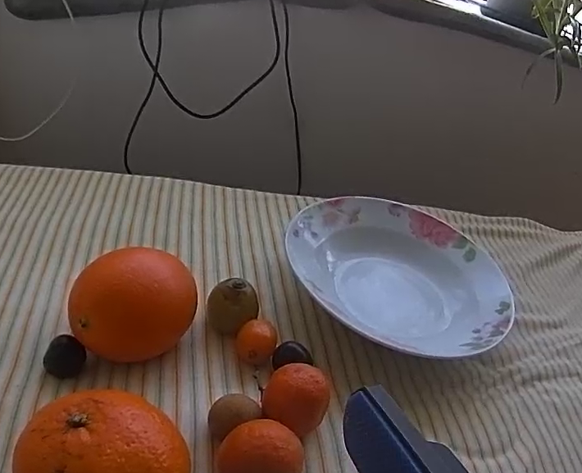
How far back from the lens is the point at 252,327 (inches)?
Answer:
11.5 inches
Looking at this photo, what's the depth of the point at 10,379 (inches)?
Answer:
9.2 inches
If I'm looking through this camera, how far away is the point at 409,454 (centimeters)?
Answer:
8.6 centimeters
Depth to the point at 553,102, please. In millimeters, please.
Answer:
678 millimeters
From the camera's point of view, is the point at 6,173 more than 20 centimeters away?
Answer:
yes
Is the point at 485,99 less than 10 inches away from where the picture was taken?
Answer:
no
